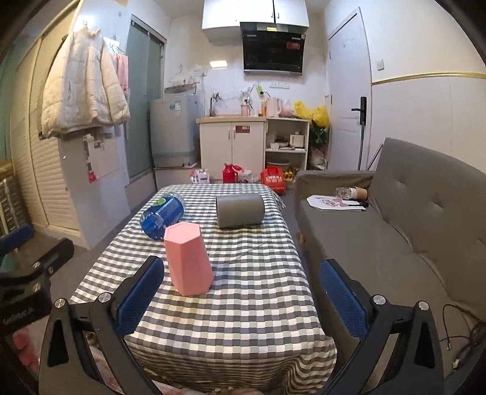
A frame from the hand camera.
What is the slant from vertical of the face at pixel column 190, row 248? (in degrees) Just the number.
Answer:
6
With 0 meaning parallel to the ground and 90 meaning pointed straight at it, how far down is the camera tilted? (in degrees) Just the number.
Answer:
23
